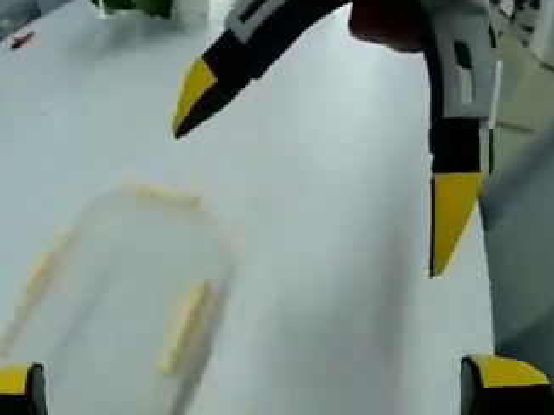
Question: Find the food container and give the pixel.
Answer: x=118, y=308

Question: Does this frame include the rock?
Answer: No.

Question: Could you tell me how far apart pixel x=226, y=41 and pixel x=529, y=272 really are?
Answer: 328 millimetres.

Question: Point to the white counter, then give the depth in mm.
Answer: x=330, y=215, 336 millimetres

